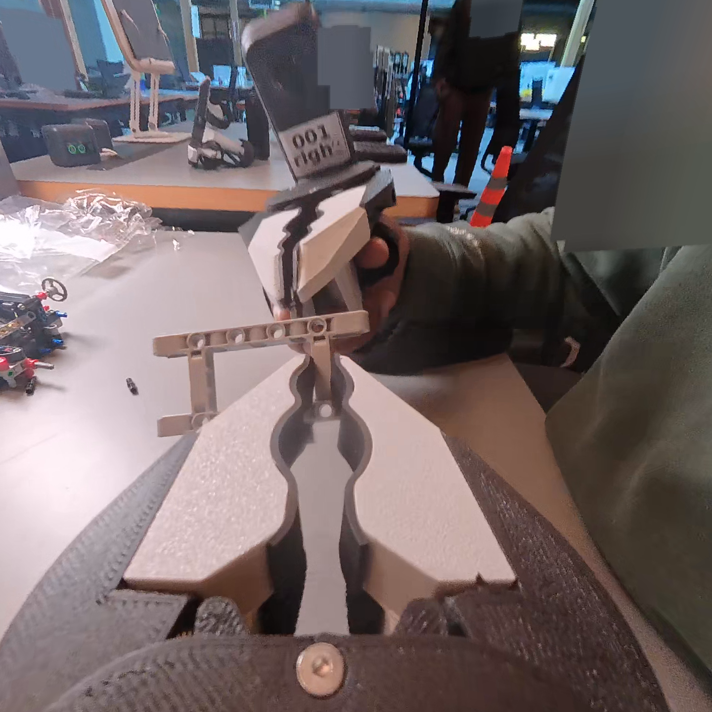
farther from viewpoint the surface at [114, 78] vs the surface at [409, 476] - The surface at [114, 78]
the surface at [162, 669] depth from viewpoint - 4.4 cm
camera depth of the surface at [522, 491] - 25.8 cm
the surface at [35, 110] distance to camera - 268.7 cm
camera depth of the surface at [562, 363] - 43.9 cm
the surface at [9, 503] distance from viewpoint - 21.2 cm
